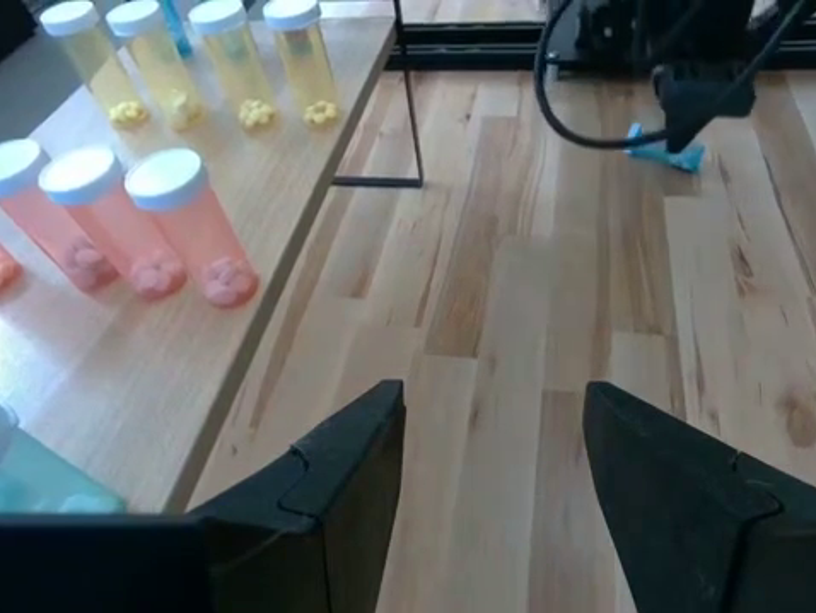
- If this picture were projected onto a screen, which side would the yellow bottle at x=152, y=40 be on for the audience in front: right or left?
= left
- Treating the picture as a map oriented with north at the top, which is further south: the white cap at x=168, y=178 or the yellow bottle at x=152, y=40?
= the white cap
